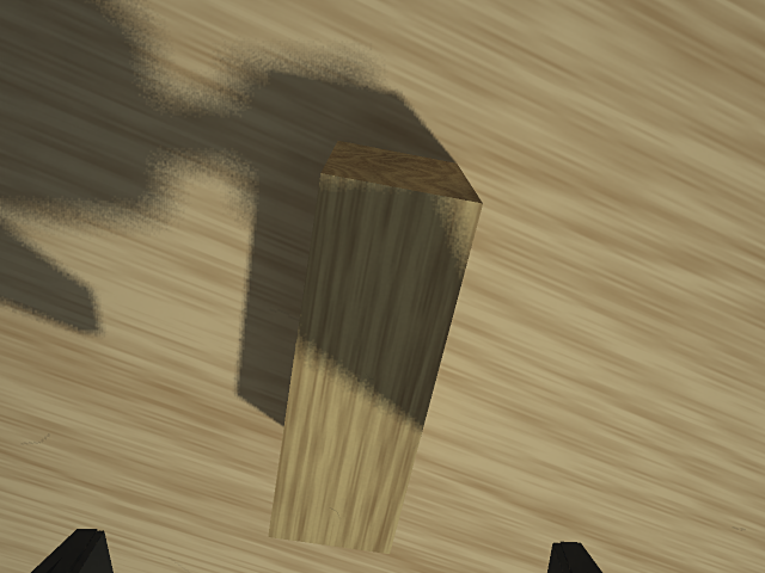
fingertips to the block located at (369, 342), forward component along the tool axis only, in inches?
0.9 in
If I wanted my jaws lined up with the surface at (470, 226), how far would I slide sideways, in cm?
right by 2.8 cm
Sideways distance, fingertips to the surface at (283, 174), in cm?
left by 1.6 cm
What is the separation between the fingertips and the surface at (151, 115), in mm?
115 mm
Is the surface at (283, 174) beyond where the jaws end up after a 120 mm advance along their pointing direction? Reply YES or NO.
NO
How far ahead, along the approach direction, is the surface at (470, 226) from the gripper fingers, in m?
0.022 m
